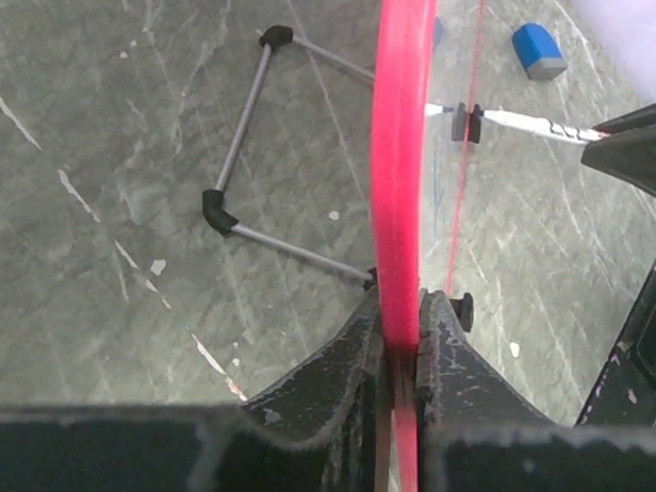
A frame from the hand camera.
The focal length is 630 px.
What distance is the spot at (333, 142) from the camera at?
409 mm.
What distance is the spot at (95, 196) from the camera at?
320 mm.
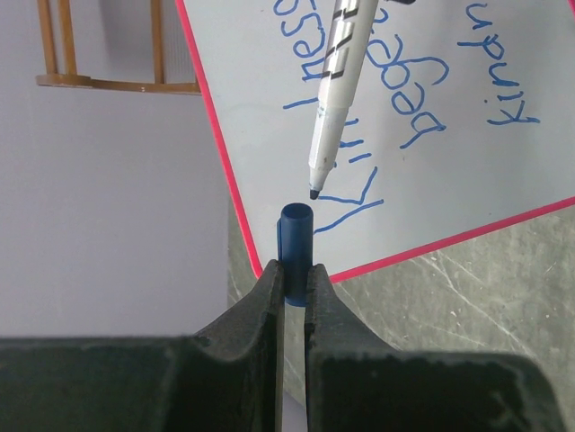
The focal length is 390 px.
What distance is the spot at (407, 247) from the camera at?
264 mm.
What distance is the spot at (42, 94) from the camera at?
560 mm.
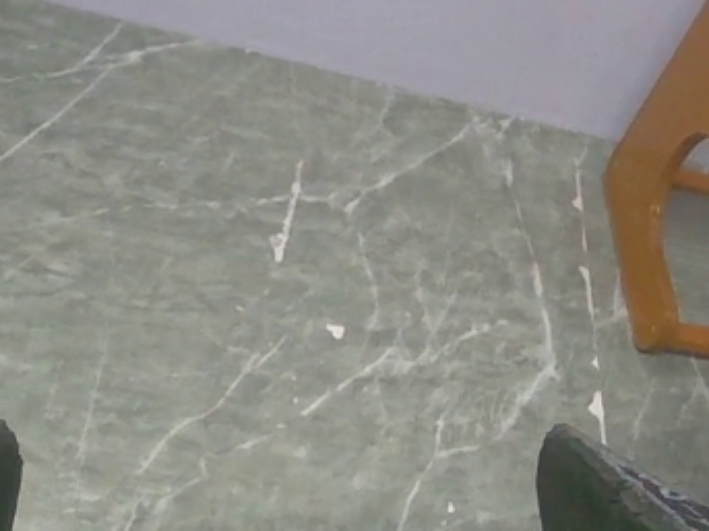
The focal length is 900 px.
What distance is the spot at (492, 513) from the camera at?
515 mm.
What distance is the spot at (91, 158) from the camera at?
626 mm.
